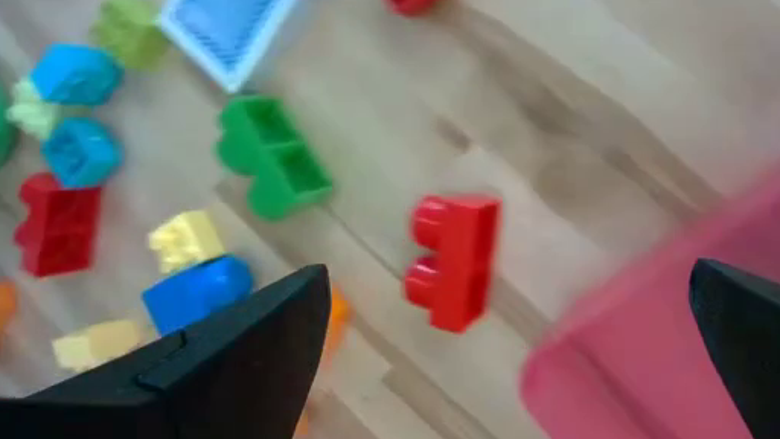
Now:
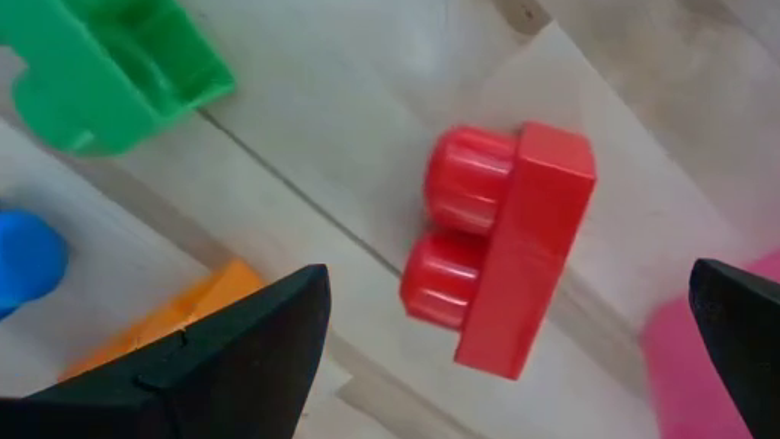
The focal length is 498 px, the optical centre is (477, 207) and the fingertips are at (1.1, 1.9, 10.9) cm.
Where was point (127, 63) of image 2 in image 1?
[289, 176]
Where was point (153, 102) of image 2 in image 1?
[296, 191]
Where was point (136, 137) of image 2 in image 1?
[288, 205]
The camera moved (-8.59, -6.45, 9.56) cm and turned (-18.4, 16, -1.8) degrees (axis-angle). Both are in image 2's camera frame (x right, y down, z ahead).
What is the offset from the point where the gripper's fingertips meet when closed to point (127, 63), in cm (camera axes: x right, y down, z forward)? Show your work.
Match in image 1: (289, 176)
Lens distortion: small
Without the rotation = (289, 176) rotated by (18.4, -16, 1.8) degrees = (82, -27)
Shift in y = -27 - 63 = -90 px
Pixels from centre = -27 - 207 = -234 px
Depth = (focal length × move down - pixels from centre × move ahead) / shift = (498 × (-6.45) - (-234) × 9.56) / (-90) = (-3212.1 - (-2237.04)) / (-90) = -975.06 / (-90) = 10.8 cm
Right of the camera = (x - centre x) × depth / focal length = (127 - 477) × 10.8 / 498 = -7.6 cm
Down from the camera = (y - centre y) × depth / focal length = (63 - 207) × 10.8 / 498 = -3.1 cm
Offset = (right, down, depth) - fingertips = (-7.6, -3.1, 10.8) - (1.1, 1.9, 10.9) = (-8.7, -5.0, -0.1) cm
Would the fingertips close on that exact spot? no
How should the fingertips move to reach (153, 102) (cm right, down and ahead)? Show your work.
Match in image 1: (296, 191)
Lens distortion: small
Without the rotation = (296, 191) rotated by (18.4, -16, 1.8) degrees = (96, -5)
Shift in y = -5 - 102 = -107 px
Pixels from centre = -5 - 207 = -212 px
Depth = (focal length × move down - pixels from centre × move ahead) / shift = (498 × (-6.45) - (-212) × 9.56) / (-107) = (-3212.1 - (-2026.72)) / (-107) = -1185.38 / (-107) = 11.1 cm
Right of the camera = (x - centre x) × depth / focal length = (153 - 477) × 11.1 / 498 = -7.2 cm
Down from the camera = (y - centre y) × depth / focal length = (102 - 207) × 11.1 / 498 = -2.3 cm
Offset = (right, down, depth) - fingertips = (-7.2, -2.3, 11.1) - (1.1, 1.9, 10.9) = (-8.3, -4.2, 0.2) cm
Would the fingertips close on that exact spot? no
